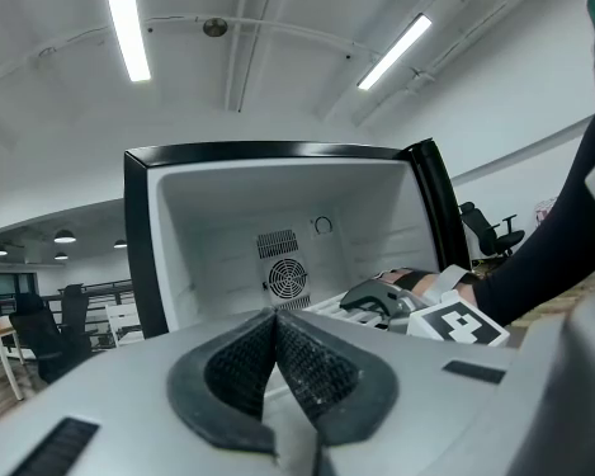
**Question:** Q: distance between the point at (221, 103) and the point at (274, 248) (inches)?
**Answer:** ~123 inches

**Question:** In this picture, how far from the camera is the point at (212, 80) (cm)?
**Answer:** ~195 centimetres

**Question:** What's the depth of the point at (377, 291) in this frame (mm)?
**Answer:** ~219 millimetres

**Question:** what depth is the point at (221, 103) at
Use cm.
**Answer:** ~239 centimetres

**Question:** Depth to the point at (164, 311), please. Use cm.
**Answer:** ~12 centimetres

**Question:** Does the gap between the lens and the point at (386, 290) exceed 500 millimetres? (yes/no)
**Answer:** no

